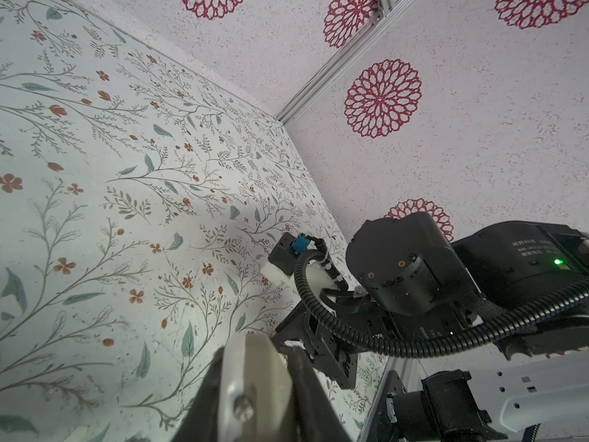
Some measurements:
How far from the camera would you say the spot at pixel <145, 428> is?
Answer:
17.8cm
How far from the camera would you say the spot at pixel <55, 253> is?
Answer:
17.8cm
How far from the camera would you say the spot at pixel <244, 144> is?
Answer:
55.1cm
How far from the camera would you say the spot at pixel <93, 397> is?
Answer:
16.0cm
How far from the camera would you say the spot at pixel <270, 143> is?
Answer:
68.1cm
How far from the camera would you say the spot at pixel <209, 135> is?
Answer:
45.4cm
